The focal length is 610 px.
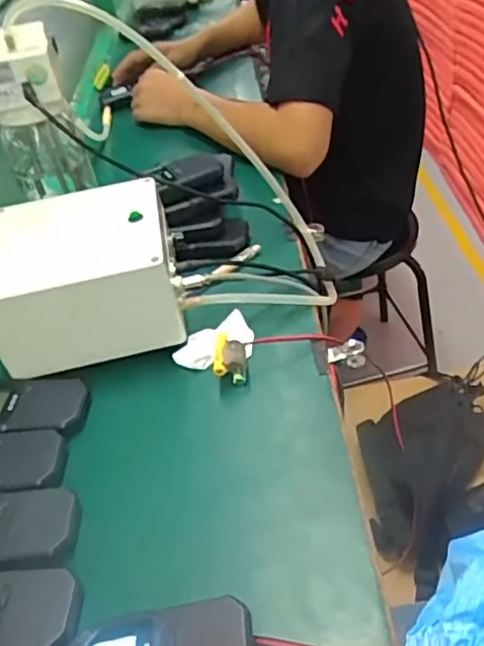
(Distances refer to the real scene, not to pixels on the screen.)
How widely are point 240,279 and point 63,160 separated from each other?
10.80 inches

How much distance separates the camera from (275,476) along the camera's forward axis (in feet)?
1.516

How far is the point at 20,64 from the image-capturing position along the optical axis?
59.6 centimetres

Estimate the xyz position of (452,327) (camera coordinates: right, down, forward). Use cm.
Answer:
(56.3, 1.2, 160.3)

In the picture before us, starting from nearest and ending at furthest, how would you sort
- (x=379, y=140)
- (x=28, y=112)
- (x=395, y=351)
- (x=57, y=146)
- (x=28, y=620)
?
(x=28, y=620)
(x=28, y=112)
(x=57, y=146)
(x=379, y=140)
(x=395, y=351)

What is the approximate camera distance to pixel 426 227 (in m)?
1.705

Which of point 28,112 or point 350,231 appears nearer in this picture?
point 28,112

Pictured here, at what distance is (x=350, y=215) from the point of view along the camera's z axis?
97.7 centimetres

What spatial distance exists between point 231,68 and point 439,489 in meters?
0.806

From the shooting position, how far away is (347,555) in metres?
0.398

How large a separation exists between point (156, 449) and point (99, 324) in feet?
0.387

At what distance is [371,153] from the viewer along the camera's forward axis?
93.6 cm

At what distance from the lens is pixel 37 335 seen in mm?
528

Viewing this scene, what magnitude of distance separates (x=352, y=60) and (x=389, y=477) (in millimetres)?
574

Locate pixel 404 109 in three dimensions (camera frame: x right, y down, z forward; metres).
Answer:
(0.257, -0.337, 0.951)

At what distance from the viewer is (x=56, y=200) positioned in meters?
0.604

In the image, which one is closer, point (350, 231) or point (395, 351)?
point (350, 231)

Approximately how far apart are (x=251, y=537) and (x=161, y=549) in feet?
0.202

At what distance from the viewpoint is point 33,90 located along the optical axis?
2.008 ft

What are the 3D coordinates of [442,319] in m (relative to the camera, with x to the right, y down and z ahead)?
(0.540, -0.009, 1.608)

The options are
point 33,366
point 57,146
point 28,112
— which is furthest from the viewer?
point 57,146

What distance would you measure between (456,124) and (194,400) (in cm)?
164.8

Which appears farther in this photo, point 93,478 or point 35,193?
point 35,193
